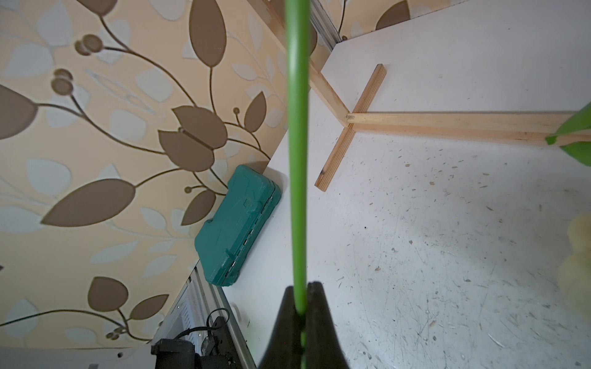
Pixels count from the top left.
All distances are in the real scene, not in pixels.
pixel (506, 288) to pixel (190, 301) straight line: 62.9 cm
pixel (190, 301) depth value: 54.2 cm
range to pixel (375, 282): 27.2 cm
estimated depth of pixel (480, 153): 25.4 cm
camera range gap pixel (271, 88) over pixel (511, 109): 34.0 cm
pixel (65, 125) vs pixel (506, 288) nearer: Pixel (506, 288)
